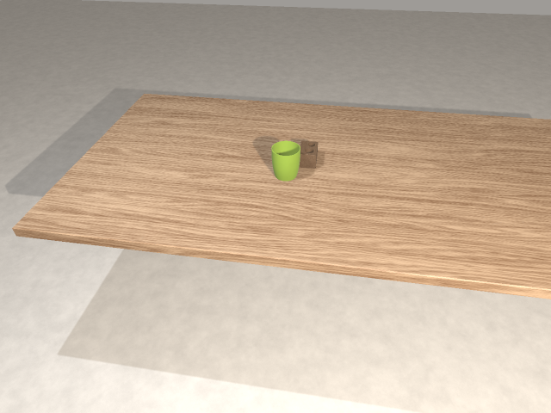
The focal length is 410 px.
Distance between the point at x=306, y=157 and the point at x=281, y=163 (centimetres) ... 10.4
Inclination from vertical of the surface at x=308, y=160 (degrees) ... 0
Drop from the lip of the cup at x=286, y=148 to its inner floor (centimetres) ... 8.2
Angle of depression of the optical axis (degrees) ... 39
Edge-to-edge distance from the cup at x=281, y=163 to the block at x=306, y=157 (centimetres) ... 1.4
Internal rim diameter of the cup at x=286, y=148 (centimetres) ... 7.5
